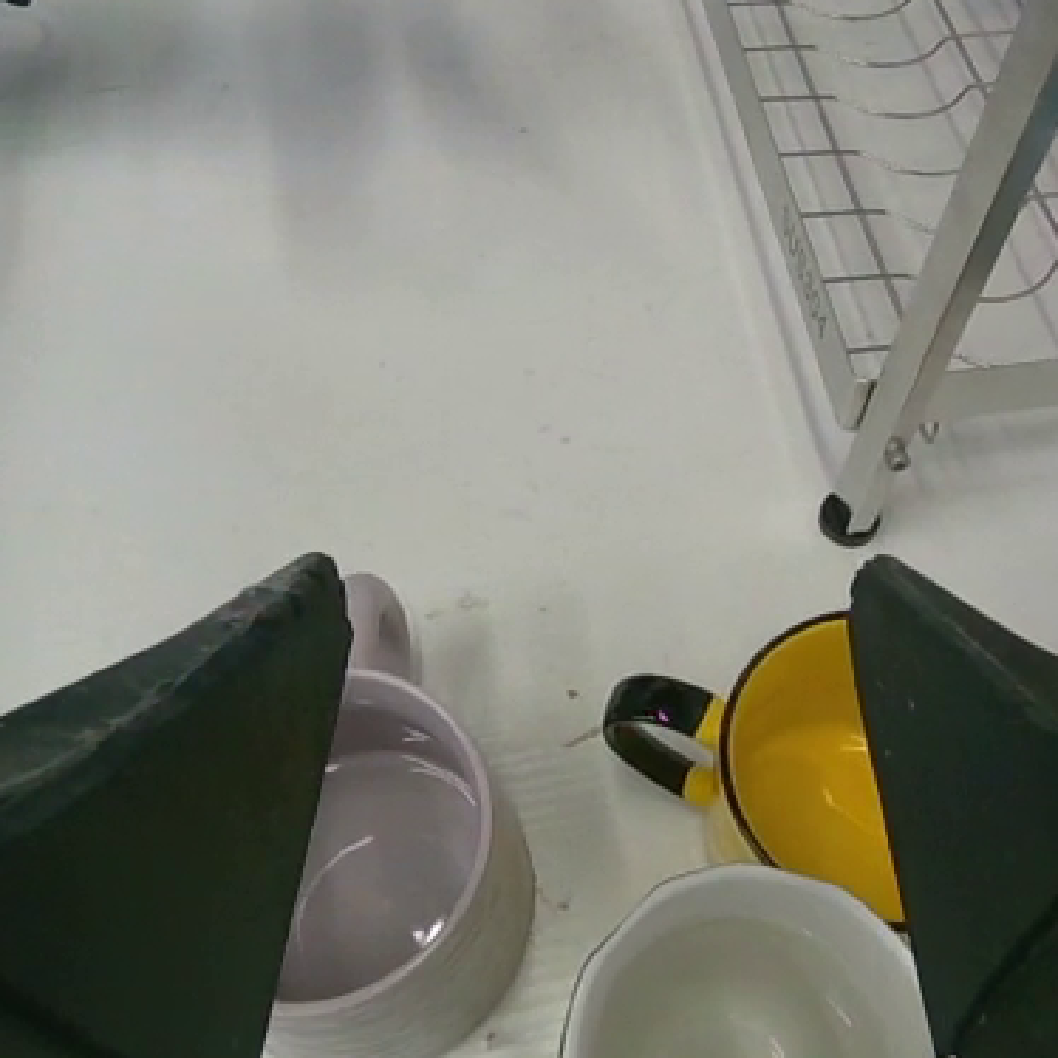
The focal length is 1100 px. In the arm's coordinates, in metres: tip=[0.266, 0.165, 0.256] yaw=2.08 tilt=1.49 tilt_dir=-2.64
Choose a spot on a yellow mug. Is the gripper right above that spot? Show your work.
Yellow mug: at (790, 799)
Spot straight below the gripper: (599, 945)
Gap right in the image ≈ 0.064 m
Gap up in the image ≈ 0.045 m
Image right, in the arm's axes = (cos(yaw), sin(yaw)) = (cos(2.08), sin(2.08)) = (-0.487, 0.873)
Image up, in the arm's axes = (-sin(yaw), cos(yaw)) = (-0.873, -0.487)
Move = gap right × image right + gap up × image up = 0.064 × (-0.487, 0.873) + 0.045 × (-0.873, -0.487) = (-0.070, 0.034) m
New position = tip + move = (0.266, 0.165) + (-0.070, 0.034) = (0.196, 0.199) m
Length of the move = √((-0.070)² + 0.034²) = 0.078 m
Lined up (within 0.02 m)? 0.078 ≥ 0.02, so no
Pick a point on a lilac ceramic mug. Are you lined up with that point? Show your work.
Lilac ceramic mug: at (445, 852)
Spot straight below the gripper: (599, 945)
Gap right in the image ≈ -0.051 m
Gap up in the image ≈ 0.028 m
Image right, in the arm's axes = (cos(yaw), sin(yaw)) = (cos(2.08), sin(2.08)) = (-0.487, 0.873)
Image up, in the arm's axes = (-sin(yaw), cos(yaw)) = (-0.873, -0.487)
Move = gap right × image right + gap up × image up = -0.051 × (-0.487, 0.873) + 0.028 × (-0.873, -0.487) = (0.000, -0.058) m
New position = tip + move = (0.266, 0.165) + (0.000, -0.058) = (0.266, 0.107) m
Length of the move = √(0.000² + (-0.058)²) = 0.058 m
Lined up (within 0.02 m)? 0.058 ≥ 0.02, so no
